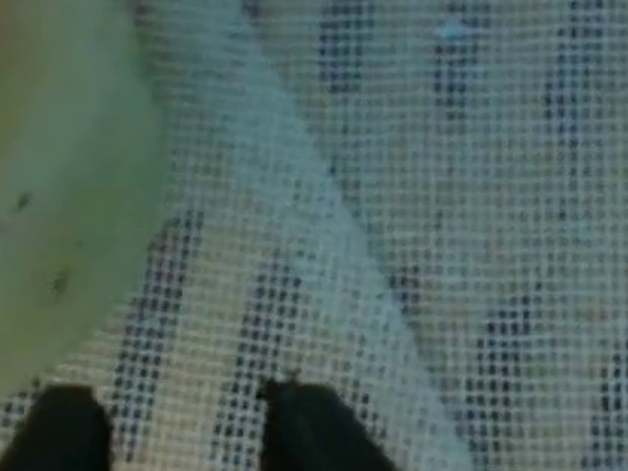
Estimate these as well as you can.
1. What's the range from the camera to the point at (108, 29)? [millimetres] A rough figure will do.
156
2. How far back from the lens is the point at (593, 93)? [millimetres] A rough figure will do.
159
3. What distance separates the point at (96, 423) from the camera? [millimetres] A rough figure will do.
106
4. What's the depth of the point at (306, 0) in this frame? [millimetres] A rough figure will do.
158
